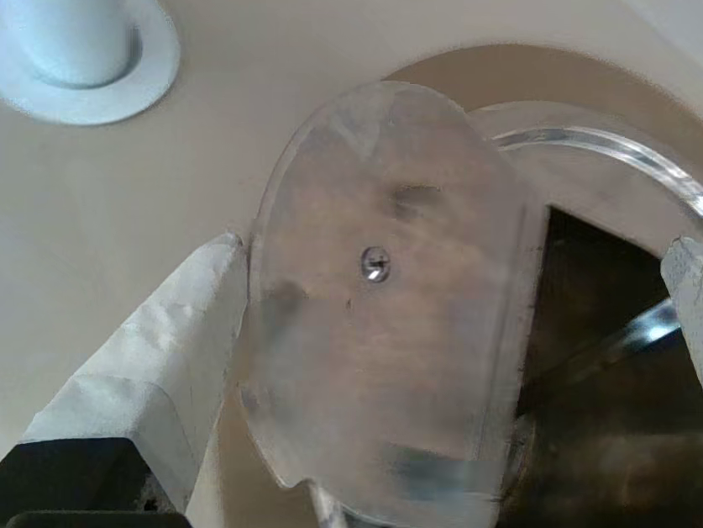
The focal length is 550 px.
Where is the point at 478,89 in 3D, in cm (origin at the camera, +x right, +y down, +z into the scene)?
(5.7, -7.7, 24.0)

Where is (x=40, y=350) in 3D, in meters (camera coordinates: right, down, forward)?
(-0.089, 0.025, 0.166)

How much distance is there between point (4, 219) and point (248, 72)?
95mm

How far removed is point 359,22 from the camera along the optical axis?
9.24 inches

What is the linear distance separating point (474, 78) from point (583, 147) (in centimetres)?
6.1

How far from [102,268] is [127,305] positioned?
1.4cm

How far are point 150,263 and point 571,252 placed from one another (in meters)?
0.164

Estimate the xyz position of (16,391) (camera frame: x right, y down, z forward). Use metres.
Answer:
(-0.093, 0.036, 0.162)

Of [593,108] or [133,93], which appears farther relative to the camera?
[593,108]

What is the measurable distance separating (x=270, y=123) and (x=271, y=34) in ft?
0.128

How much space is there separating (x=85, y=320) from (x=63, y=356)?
12 millimetres

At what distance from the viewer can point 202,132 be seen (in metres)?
0.200

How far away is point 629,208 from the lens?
0.248 metres

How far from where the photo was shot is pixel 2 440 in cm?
15.9

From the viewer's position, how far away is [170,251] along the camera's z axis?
185 mm

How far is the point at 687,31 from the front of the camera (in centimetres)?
27.8

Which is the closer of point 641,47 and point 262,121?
point 262,121

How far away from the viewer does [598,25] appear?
277mm

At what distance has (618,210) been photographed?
0.804 ft

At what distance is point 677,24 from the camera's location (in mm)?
279

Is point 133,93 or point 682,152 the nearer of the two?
point 133,93
